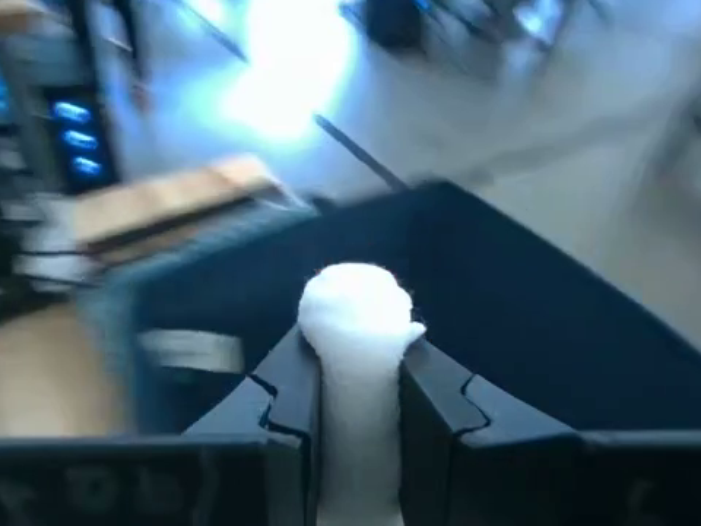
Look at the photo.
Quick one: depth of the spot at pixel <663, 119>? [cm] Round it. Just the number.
320

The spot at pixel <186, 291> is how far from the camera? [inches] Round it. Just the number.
12

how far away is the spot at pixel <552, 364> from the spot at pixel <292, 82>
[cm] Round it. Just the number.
297

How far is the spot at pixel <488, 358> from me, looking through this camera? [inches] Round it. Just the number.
19

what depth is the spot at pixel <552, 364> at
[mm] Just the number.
426

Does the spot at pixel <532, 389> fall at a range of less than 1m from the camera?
Yes.

